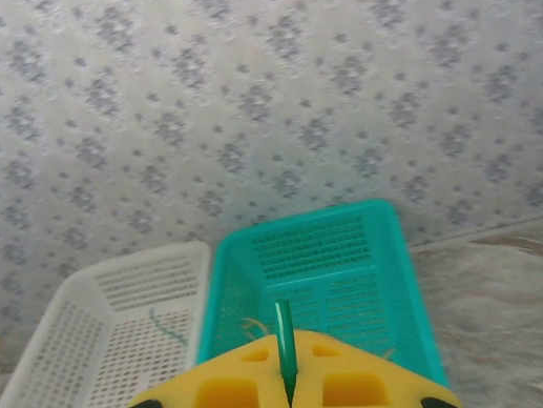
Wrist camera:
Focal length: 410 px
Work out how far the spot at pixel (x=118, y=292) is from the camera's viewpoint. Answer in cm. approximately 69.2 cm
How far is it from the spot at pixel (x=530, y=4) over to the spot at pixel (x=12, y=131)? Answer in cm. approximately 63.1 cm
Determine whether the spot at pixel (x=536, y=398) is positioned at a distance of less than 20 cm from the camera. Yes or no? no
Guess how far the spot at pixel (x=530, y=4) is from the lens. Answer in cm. approximately 42.1 cm
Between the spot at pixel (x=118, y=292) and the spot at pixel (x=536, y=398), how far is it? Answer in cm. approximately 60.2 cm
